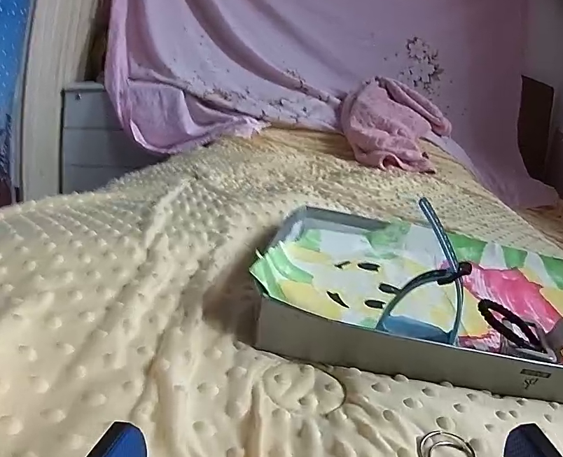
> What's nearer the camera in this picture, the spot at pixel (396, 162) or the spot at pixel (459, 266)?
The spot at pixel (459, 266)
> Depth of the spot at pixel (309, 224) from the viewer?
About 47.5 centimetres
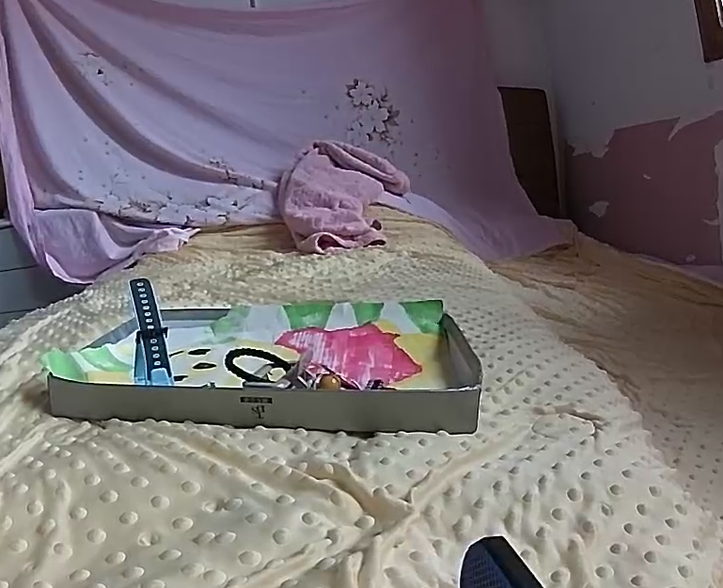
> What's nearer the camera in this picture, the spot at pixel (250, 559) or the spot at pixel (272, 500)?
The spot at pixel (250, 559)
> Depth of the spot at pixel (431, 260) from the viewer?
About 116.1 centimetres
